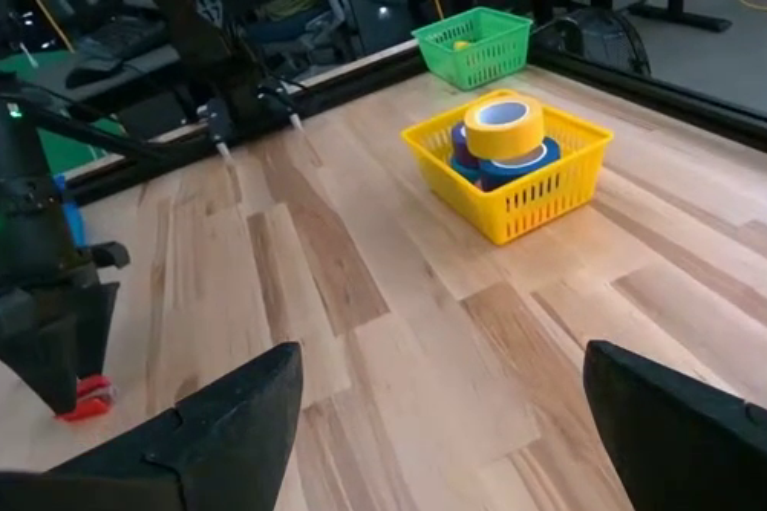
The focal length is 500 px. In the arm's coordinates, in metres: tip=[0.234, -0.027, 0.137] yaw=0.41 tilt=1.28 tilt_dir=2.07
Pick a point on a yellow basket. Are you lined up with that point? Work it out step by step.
Yellow basket: pixel (509, 211)
Going straight down, the gripper lands: below the image
Error right in the image ≈ 0.035 m
Error up in the image ≈ 0.234 m
Image right, in the arm's axes = (cos(yaw), sin(yaw)) = (cos(0.41), sin(0.41)) = (0.917, 0.399)
Image up, in the arm's axes = (-sin(yaw), cos(yaw)) = (-0.399, 0.917)
Move = error right · image right + error up · image up = 0.035 · (0.917, 0.399) + 0.234 · (-0.399, 0.917) = (-0.061, 0.229) m
New position = tip + move = (0.234, -0.027) + (-0.061, 0.229) = (0.173, 0.202) m
Distance to move = √((-0.061)² + 0.229²) = 0.237 m
Lined up (within 0.02 m)? 0.237 ≥ 0.02, so no
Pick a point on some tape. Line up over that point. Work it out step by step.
Tape: pixel (505, 120)
Going straight down, the gripper lands: below the image
Error right in the image ≈ 0.051 m
Error up in the image ≈ 0.309 m
Image right, in the arm's axes = (cos(yaw), sin(yaw)) = (cos(0.41), sin(0.41)) = (0.917, 0.399)
Image up, in the arm's axes = (-sin(yaw), cos(yaw)) = (-0.399, 0.917)
Move = error right · image right + error up · image up = 0.051 · (0.917, 0.399) + 0.309 · (-0.399, 0.917) = (-0.077, 0.304) m
New position = tip + move = (0.234, -0.027) + (-0.077, 0.304) = (0.157, 0.277) m
Distance to move = √((-0.077)² + 0.304²) = 0.314 m
Lined up before the move (within 0.02 m)? 0.314 ≥ 0.02, so no
